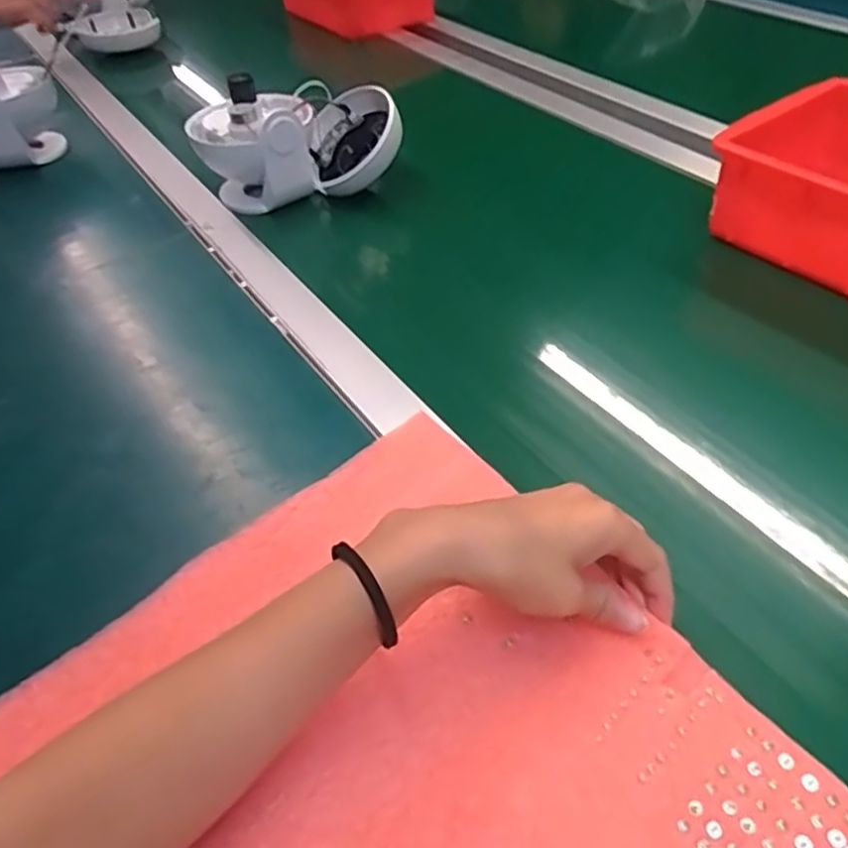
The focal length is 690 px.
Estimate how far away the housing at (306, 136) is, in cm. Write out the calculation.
Edge pixels: (184, 125), (401, 145)
True size ≈ 21.7 cm
Apparent size = √((401 − 184)² + (145 − 125)²) = 218 px
Distance from the camera = focal length × true size / apparent size = 690 × 21.7 / 218 = 68.7 cm
